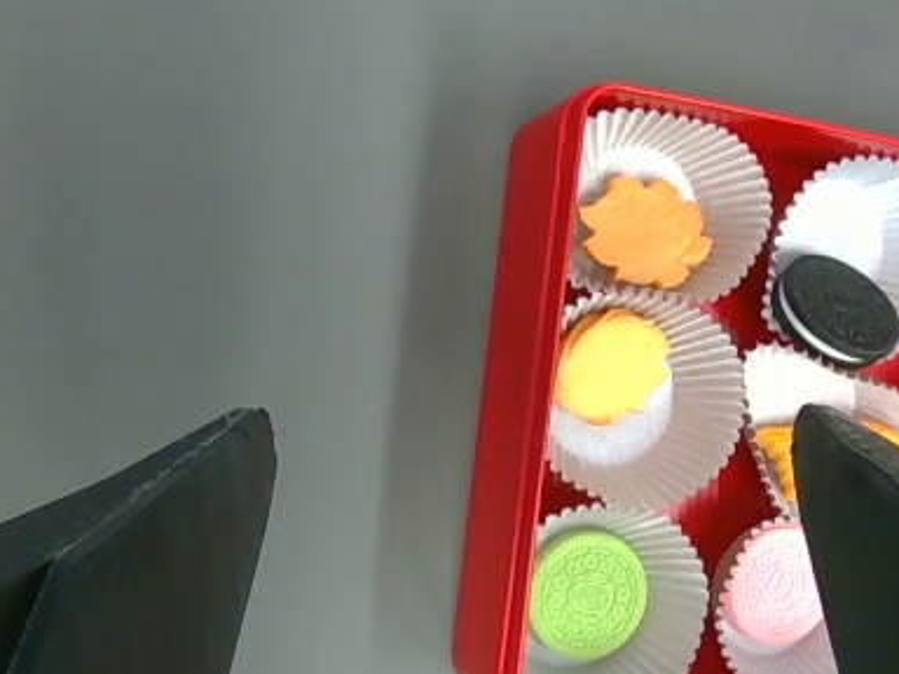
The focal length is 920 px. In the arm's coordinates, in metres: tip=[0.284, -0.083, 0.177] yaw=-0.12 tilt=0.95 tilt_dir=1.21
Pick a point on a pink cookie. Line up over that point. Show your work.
Pink cookie: at (771, 602)
Where the gripper would land: (386, 388)
Gap right in the picture ≈ 0.139 m
Gap up in the picture ≈ -0.080 m
Picture right, in the arm's axes = (cos(yaw), sin(yaw)) = (cos(-0.12), sin(-0.12)) = (0.993, -0.120)
Picture up, in the arm's axes = (-sin(yaw), cos(yaw)) = (0.120, 0.993)
Move = gap right × picture right + gap up × picture up = 0.139 × (0.993, -0.120) + (-0.080) × (0.120, 0.993) = (0.128, -0.096) m
Target = tip + move = (0.284, -0.083) + (0.128, -0.096) = (0.412, -0.179) m
Length of the move = √(0.128² + (-0.096)²) = 0.160 m
Already lined up (within 0.02 m)? 0.160 ≥ 0.02, so no
